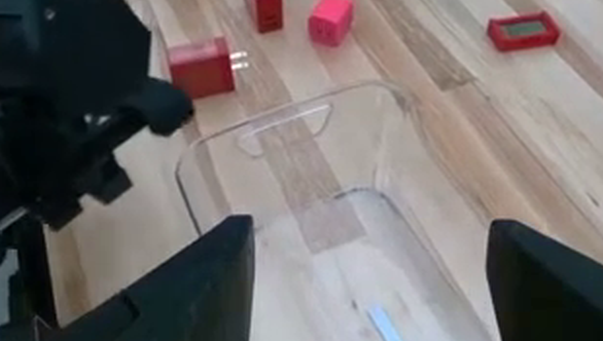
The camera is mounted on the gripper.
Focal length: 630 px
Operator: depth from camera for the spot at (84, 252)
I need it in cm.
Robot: About 49.2cm.
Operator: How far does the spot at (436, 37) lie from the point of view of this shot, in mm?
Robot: About 638mm.
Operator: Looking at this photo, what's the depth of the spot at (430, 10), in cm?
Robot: About 66.6cm.
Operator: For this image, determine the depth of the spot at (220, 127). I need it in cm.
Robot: About 56.9cm.
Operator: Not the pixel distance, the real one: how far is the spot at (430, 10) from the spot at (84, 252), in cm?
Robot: About 42.2cm.
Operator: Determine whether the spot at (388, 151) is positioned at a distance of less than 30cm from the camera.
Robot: No.
